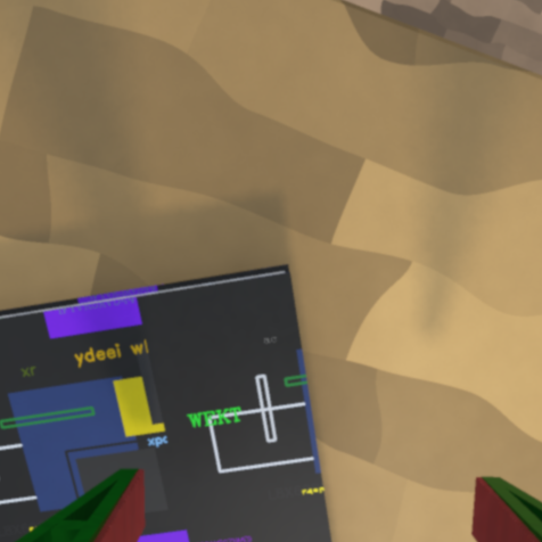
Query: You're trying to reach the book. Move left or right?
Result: left
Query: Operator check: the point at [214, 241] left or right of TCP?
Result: left
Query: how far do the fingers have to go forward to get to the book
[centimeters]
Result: approx. 2.0 cm
